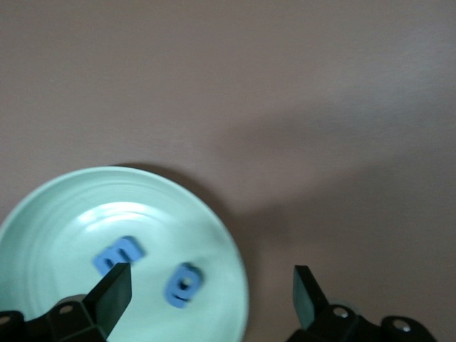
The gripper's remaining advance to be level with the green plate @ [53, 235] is 6.2 cm.
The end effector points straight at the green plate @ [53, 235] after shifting 13.6 cm to the left and 0.6 cm up.
